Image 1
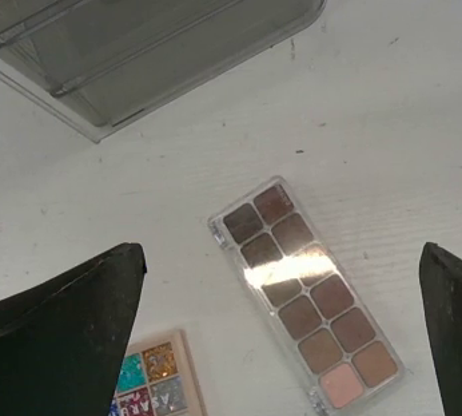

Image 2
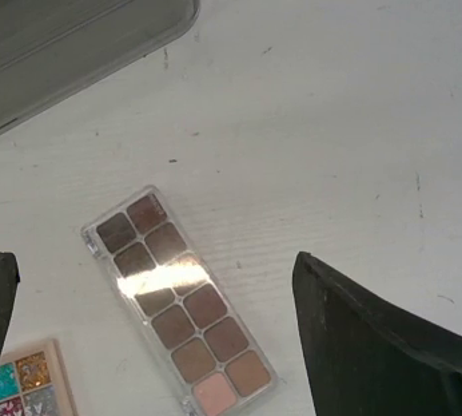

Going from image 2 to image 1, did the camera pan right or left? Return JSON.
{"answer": "left"}
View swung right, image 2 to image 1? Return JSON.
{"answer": "no"}
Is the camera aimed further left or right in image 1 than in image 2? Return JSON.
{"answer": "left"}
